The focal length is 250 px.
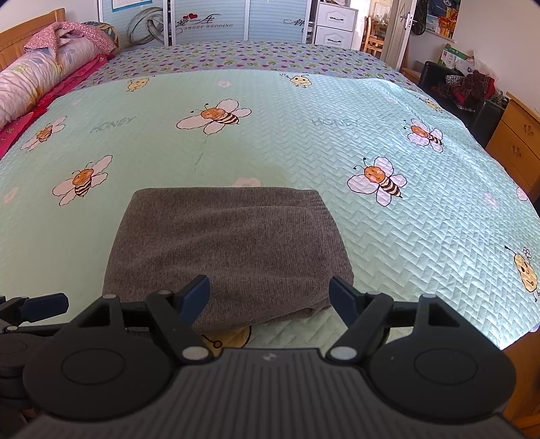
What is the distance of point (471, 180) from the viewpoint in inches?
18.04

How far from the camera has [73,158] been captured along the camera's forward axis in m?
0.418

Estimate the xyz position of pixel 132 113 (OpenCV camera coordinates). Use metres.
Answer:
(-0.366, -0.281, 0.545)

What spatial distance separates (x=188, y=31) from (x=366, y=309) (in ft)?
8.163

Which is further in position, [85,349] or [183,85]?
[183,85]

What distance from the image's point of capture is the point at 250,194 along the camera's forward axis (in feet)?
0.956

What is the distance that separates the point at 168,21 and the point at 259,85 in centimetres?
186.1

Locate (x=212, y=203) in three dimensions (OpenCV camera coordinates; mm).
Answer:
(-68, -20, 284)

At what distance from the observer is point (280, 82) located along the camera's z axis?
2.331ft

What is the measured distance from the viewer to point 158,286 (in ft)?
0.733

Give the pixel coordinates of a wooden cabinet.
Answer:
[516, 142]

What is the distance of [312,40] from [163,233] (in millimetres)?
2368

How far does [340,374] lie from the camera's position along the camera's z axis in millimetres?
49

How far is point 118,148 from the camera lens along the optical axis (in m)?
0.442

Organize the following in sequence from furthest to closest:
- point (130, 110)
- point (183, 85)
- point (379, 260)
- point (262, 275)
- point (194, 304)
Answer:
point (183, 85)
point (130, 110)
point (379, 260)
point (262, 275)
point (194, 304)

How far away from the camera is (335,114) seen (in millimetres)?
580

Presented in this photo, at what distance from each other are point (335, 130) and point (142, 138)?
1.382 ft

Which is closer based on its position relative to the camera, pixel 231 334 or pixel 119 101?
pixel 231 334
